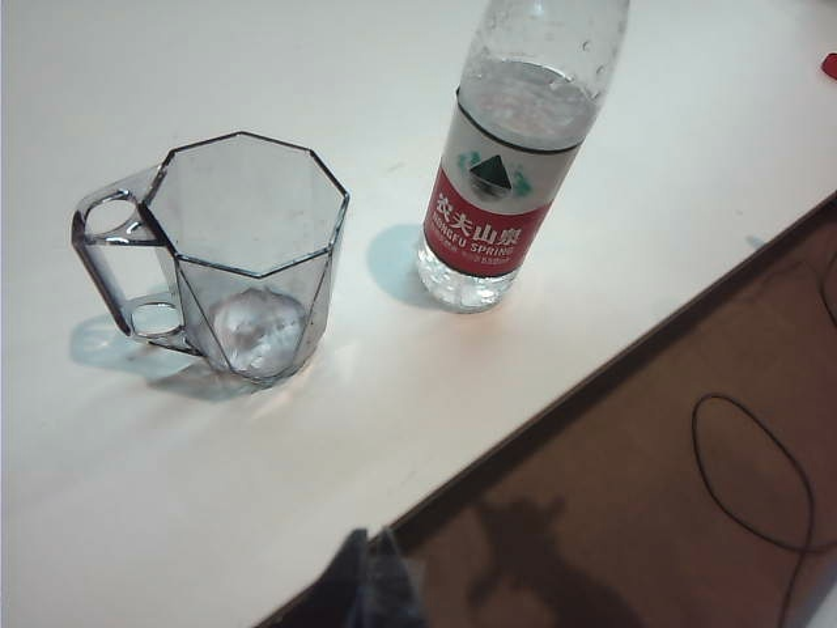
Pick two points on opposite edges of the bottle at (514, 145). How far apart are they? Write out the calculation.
Actual size ≈ 5.6 cm
Edges: (451, 124), (571, 164)
Size in the image = sqrt((571 - 451)^2 + (164 - 124)^2) = 126 px
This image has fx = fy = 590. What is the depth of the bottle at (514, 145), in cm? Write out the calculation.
Distance from the camera = focal length * actual size / size in the image = 590 * 5.6 / 126 = 26.2 cm
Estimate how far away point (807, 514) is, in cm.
111.8
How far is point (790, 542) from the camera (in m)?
1.080
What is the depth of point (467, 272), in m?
0.320
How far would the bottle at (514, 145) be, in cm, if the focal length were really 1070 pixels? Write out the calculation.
Distance from the camera = focal length * actual size / size in the image = 1070 * 5.6 / 126 = 47.6 cm
